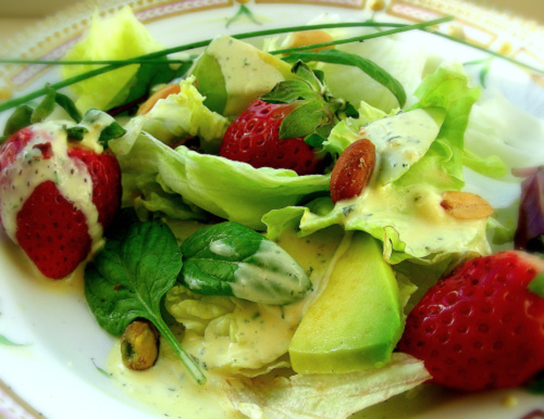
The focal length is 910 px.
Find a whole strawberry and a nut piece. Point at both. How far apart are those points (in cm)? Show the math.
Whole strawberry: pixel (267, 141), depth ≈ 28.9 cm
Nut piece: pixel (352, 170), depth ≈ 26.5 cm
Offset in the image plane ≈ 2.7 cm
Depth offset = 28.9 - 26.5 = 2.4 cm
Total distance = √(offset in the image plane² + depth offset²) = √(2.7² + 2.4²) = 3.6 cm
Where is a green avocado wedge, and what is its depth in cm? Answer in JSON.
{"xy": [351, 313], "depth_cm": 24.8}
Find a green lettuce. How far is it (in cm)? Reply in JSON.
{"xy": [410, 191], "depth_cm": 27.4}
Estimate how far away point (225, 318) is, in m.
0.267
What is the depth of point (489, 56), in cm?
37.0
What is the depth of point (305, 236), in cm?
27.7
